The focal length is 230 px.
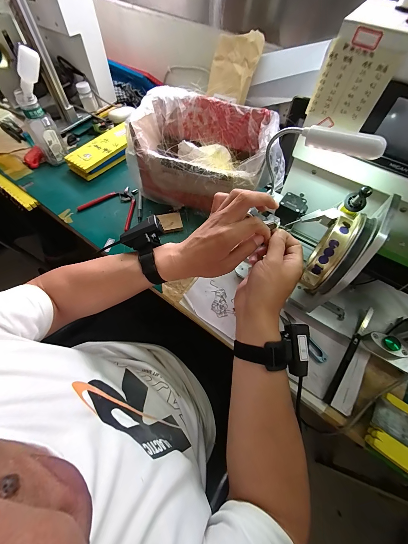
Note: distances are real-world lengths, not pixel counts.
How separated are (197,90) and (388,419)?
0.68 meters

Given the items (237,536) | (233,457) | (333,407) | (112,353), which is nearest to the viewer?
(237,536)

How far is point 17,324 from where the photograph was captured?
0.959ft

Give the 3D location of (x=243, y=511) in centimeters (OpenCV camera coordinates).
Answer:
(4.3, 26.4, 25.3)

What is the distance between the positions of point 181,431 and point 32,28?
0.86m

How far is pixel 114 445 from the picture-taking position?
0.23 metres

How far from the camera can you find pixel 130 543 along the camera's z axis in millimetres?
168

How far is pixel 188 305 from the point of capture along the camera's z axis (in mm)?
435

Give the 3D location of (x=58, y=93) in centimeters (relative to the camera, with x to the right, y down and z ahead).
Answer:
(-39.8, -48.6, 62.4)

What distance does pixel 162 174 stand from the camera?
0.49 meters

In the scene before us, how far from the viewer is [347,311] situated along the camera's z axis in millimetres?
425

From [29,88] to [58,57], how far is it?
0.872 ft

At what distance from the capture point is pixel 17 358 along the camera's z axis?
25.0cm

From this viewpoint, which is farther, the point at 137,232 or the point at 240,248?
the point at 137,232

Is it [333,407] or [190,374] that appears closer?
[333,407]

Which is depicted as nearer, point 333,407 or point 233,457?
point 233,457

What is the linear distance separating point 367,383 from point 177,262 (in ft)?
1.21

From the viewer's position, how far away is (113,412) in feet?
0.98

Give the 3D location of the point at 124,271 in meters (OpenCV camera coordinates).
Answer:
(-0.129, -0.001, 0.370)

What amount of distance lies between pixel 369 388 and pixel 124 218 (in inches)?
22.52

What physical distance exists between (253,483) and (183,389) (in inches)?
8.48

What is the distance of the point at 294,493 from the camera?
10.30 inches

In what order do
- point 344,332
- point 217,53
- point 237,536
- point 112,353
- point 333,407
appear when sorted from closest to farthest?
1. point 237,536
2. point 333,407
3. point 344,332
4. point 112,353
5. point 217,53
